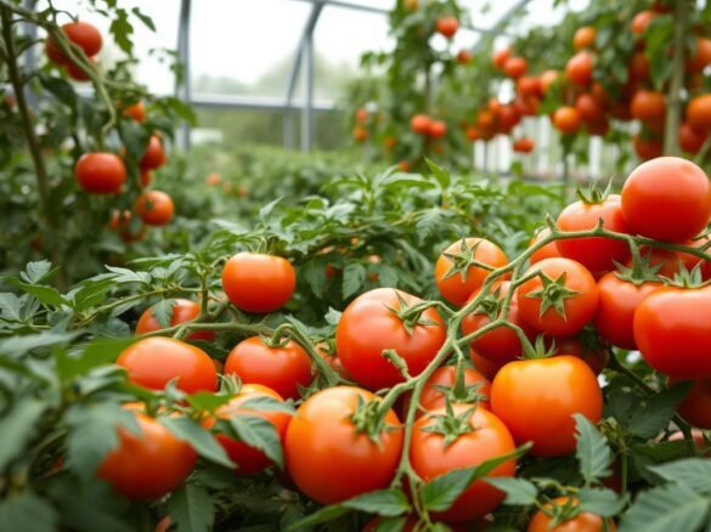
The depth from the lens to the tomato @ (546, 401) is 57.9 centimeters.
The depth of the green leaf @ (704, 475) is 50.8 centimeters.
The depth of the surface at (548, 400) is 57.9 centimeters.
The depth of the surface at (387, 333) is 62.1 centimeters.
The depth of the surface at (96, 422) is 44.5 centimeters.
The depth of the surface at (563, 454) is 61.0 centimeters.
